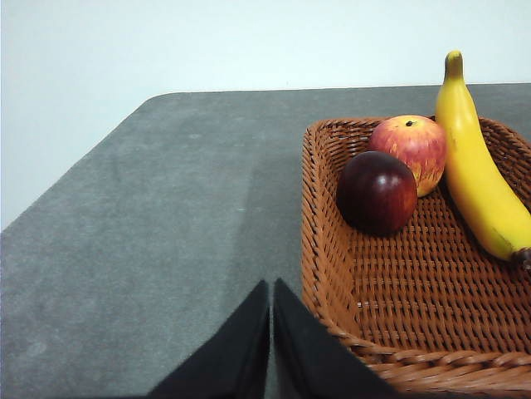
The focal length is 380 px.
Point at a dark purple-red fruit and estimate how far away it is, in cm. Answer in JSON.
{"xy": [377, 186], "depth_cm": 28.6}
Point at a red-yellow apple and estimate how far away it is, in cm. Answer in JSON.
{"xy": [413, 139], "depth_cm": 32.0}
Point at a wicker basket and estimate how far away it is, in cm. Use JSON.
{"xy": [421, 303], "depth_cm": 25.4}
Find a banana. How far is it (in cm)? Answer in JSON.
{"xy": [496, 216], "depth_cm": 27.4}
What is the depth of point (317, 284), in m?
0.201
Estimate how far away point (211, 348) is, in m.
0.082
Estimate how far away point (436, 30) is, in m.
0.638
